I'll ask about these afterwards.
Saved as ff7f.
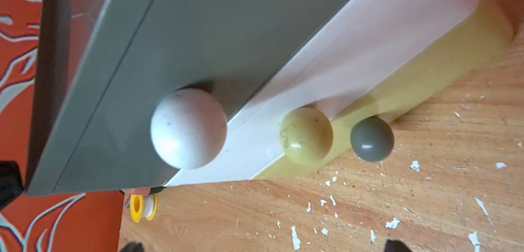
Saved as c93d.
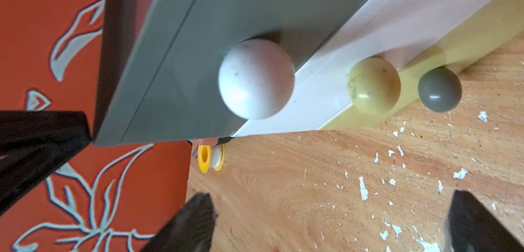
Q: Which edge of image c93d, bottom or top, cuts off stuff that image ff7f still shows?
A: top
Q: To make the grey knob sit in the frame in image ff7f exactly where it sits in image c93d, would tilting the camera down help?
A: yes
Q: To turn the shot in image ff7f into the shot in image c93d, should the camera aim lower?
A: yes
